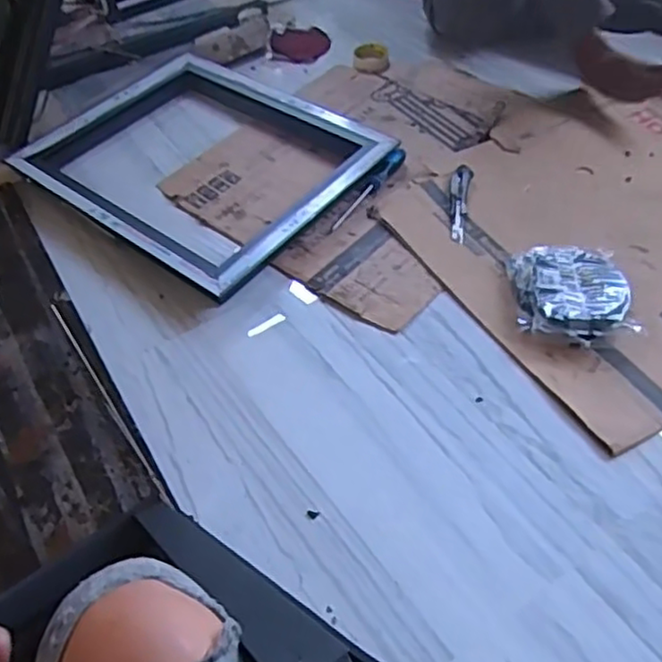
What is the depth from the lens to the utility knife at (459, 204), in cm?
124.2
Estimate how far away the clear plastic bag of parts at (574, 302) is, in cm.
107.4
